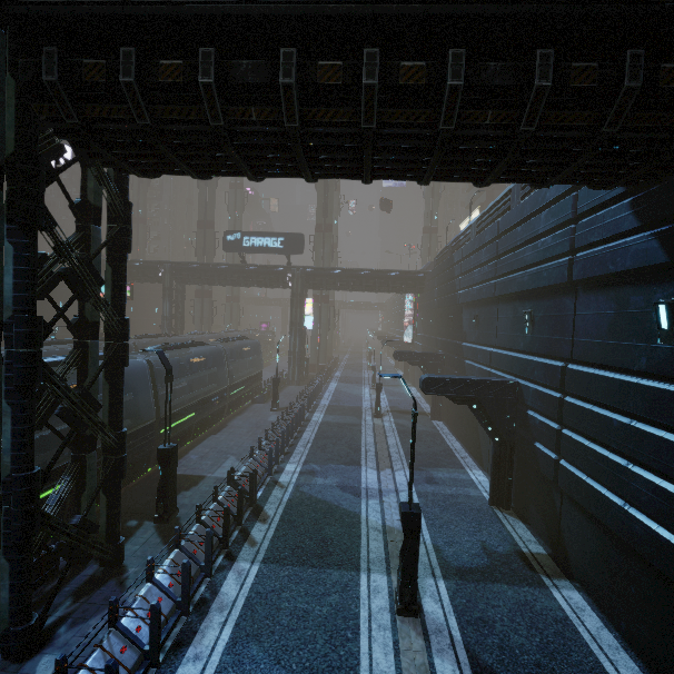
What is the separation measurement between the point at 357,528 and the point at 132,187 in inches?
2553

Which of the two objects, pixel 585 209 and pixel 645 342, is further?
pixel 585 209

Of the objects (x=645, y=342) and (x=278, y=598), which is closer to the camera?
(x=645, y=342)

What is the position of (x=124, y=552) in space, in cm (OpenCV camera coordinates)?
(-580, 587, 984)

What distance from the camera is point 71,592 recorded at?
28.8 ft

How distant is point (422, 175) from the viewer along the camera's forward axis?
7.69m

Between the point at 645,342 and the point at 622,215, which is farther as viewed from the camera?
the point at 622,215

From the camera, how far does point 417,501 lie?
13904 mm

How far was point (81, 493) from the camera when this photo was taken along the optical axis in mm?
9558

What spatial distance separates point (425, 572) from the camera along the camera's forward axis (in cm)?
992

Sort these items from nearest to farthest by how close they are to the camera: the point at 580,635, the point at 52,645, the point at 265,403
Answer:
the point at 52,645 < the point at 580,635 < the point at 265,403

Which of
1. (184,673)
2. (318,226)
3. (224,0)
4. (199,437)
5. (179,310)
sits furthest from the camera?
(318,226)

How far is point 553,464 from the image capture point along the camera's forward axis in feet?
35.2

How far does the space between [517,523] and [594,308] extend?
8038 millimetres

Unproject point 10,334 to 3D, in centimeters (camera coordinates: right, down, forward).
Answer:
(-609, -5, 674)

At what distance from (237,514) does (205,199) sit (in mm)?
44321

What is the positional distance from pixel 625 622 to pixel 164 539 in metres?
12.1

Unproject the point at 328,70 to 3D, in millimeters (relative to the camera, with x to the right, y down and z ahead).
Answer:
(-133, -4338, 5773)

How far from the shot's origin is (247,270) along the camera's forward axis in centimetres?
3611

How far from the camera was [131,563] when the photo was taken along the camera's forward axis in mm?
9857

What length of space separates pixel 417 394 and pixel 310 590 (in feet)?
90.6

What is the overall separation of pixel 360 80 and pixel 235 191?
186ft

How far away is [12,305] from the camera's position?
6.72 metres
